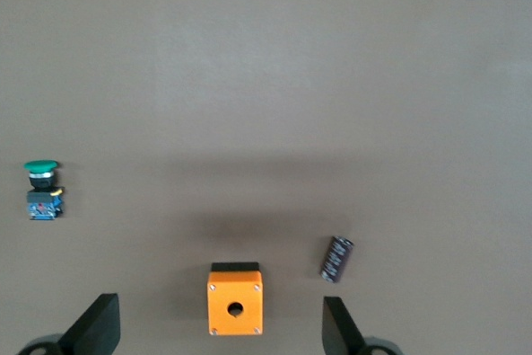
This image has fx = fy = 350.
To get closer to the small dark cylinder near (339,251), which way should the gripper slide sideways in the camera's view, left or right?
right

Which horizontal direction in the image must a gripper holding the green-capped button near (36,167) go to deliver it to the small dark cylinder near (339,251), right or left?
right

